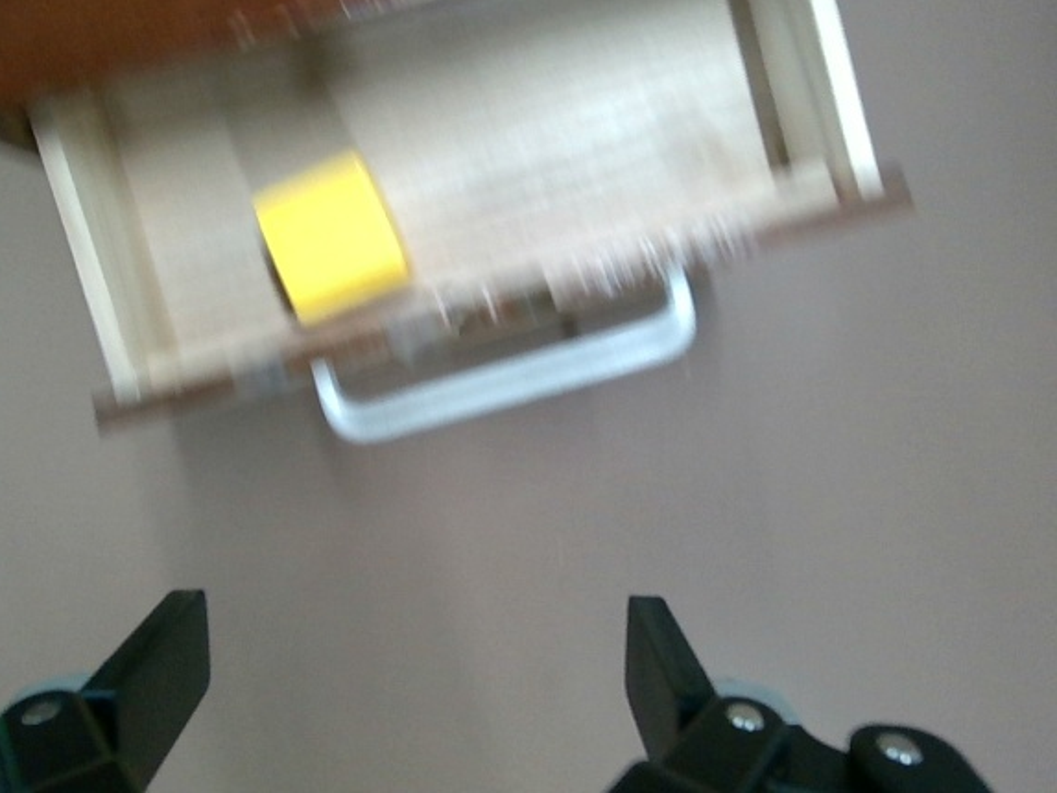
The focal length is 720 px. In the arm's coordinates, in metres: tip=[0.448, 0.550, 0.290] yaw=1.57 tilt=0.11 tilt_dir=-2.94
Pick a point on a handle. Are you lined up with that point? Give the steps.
Handle: at (513, 377)
Going straight down, the gripper lands at: (461, 443)
Gap right in the image ≈ 0.031 m
Gap up in the image ≈ 0.046 m
Image right, in the arm's axes = (cos(yaw), sin(yaw)) = (cos(1.57), sin(1.57)) = (0.001, 1.000)
Image up, in the arm's axes = (-sin(yaw), cos(yaw)) = (-1.000, 0.001)
Move = gap right * image right + gap up * image up = 0.031 * (0.001, 1.000) + 0.046 * (-1.000, 0.001) = (-0.046, 0.031) m
Target = tip + move = (0.448, 0.550) + (-0.046, 0.031) = (0.402, 0.581) m
Length of the move = sqrt((-0.046)^2 + 0.031^2) = 0.055 m
Lined up (within 0.02 m)? 0.055 >= 0.02, so no
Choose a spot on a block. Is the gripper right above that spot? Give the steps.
Block: at (331, 235)
Going straight down, the gripper lands at: (461, 443)
Gap right in the image ≈ -0.047 m
Gap up in the image ≈ 0.108 m
Image right, in the arm's axes = (cos(yaw), sin(yaw)) = (cos(1.57), sin(1.57)) = (0.001, 1.000)
Image up, in the arm's axes = (-sin(yaw), cos(yaw)) = (-1.000, 0.001)
Move = gap right * image right + gap up * image up = -0.047 * (0.001, 1.000) + 0.108 * (-1.000, 0.001) = (-0.108, -0.047) m
Target = tip + move = (0.448, 0.550) + (-0.108, -0.047) = (0.340, 0.503) m
Length of the move = sqrt((-0.108)^2 + (-0.047)^2) = 0.118 m
Lined up (within 0.02 m)? 0.118 >= 0.02, so no
